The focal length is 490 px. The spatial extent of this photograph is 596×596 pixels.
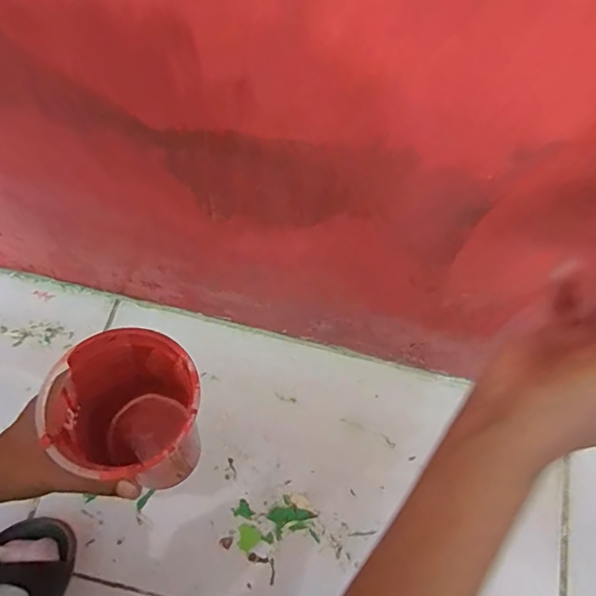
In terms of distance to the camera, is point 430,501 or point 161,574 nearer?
point 430,501

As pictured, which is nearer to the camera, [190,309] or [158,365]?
[158,365]

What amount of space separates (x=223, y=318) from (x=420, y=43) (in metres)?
0.47

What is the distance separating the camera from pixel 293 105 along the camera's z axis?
10.91 inches

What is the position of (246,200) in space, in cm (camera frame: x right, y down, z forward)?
(-3.8, -7.3, 36.8)

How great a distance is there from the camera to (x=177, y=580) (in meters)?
0.54

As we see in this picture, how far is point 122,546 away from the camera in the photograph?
1.797 feet

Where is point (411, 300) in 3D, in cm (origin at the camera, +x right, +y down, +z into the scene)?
(10.6, 0.3, 46.3)

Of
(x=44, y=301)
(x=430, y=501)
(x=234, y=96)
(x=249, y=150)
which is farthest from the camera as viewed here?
(x=44, y=301)

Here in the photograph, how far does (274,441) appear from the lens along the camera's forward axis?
1.971 ft

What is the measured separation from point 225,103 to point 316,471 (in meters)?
0.44

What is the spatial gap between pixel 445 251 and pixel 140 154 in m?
0.23

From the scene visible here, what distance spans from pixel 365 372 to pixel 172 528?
0.29 meters

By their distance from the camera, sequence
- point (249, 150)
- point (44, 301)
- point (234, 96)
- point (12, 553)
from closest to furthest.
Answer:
point (234, 96) < point (249, 150) < point (12, 553) < point (44, 301)

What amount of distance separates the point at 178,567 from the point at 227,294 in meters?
0.30

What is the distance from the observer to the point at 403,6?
211 millimetres

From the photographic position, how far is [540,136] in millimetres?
256

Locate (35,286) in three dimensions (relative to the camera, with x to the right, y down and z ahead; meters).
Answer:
(-0.342, -0.015, 0.645)

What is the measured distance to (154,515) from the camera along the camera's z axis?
0.56m

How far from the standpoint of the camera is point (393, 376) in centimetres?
63.3

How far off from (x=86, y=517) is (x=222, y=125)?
0.47 meters

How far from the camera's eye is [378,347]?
608 millimetres
